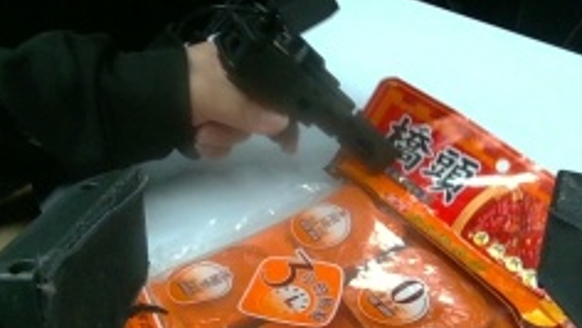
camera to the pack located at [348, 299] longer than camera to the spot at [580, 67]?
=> No
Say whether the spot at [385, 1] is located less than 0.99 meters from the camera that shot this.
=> Yes
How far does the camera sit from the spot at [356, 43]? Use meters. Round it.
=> 0.60 meters
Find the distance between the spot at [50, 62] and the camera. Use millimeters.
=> 325 millimeters
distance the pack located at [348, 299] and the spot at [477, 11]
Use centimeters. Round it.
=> 155 centimeters
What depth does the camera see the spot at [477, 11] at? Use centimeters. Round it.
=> 163 centimeters
